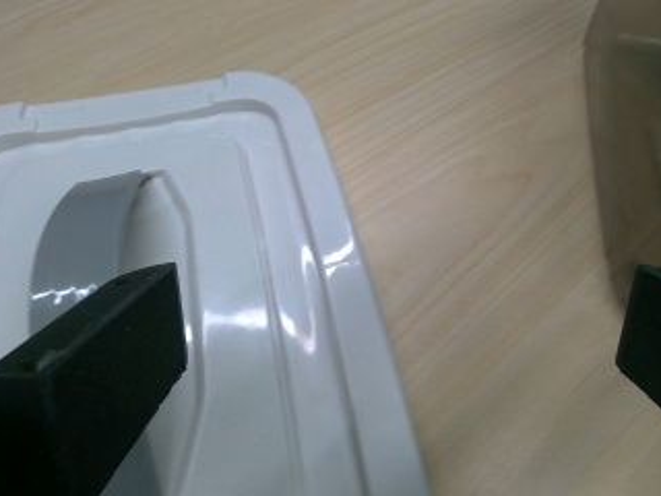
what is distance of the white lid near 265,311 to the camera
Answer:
about 6.8 inches
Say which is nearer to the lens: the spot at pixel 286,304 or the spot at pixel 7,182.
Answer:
the spot at pixel 286,304
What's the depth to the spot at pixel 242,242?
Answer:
about 7.3 inches
